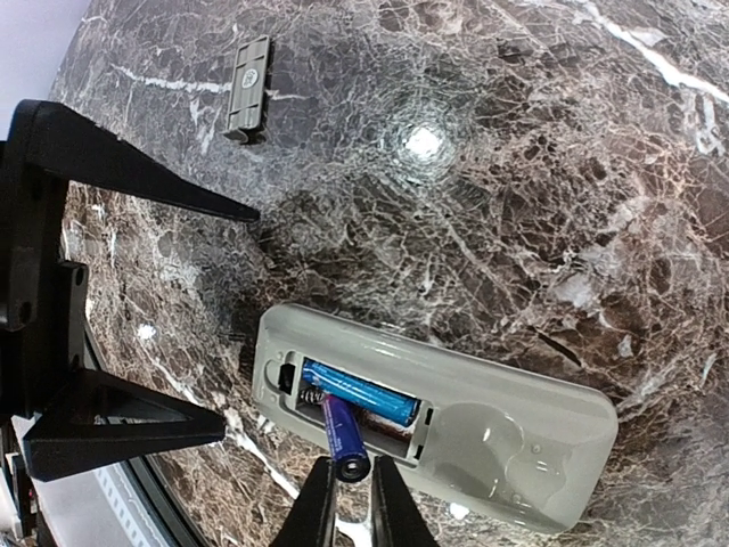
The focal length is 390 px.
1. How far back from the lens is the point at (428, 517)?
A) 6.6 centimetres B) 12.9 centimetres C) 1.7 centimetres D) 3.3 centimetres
B
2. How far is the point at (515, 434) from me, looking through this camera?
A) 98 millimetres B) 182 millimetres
A
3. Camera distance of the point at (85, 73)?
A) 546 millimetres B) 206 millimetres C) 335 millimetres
C
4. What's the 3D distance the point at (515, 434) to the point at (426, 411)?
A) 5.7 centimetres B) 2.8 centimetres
B
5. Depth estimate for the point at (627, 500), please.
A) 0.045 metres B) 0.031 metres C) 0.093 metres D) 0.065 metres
C
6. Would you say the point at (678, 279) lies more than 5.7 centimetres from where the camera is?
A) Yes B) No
A
